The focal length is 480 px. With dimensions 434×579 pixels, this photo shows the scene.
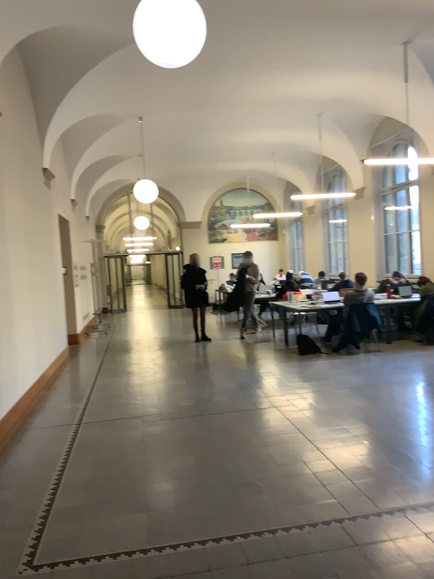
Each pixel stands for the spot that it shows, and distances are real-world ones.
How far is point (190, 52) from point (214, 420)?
3.22 metres

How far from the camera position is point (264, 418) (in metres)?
4.63

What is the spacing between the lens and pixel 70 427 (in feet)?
15.2

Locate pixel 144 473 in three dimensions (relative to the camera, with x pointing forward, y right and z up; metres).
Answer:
(3.58, -0.53, -1.41)

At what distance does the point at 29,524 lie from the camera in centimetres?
293

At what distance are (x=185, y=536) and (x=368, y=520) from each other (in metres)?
1.06

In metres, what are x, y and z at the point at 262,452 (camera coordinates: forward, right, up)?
(3.84, 0.37, -1.35)

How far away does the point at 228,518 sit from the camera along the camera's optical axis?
2885 millimetres

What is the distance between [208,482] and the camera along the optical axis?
3.37 metres

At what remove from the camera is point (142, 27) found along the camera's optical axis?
10.2 feet

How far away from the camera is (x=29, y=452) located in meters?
4.08

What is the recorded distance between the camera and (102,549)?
2.64 meters

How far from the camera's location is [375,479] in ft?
10.7

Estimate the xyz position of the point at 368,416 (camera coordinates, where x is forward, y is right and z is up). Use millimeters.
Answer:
(4500, 1426, -1243)

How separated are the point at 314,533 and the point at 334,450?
3.91 feet
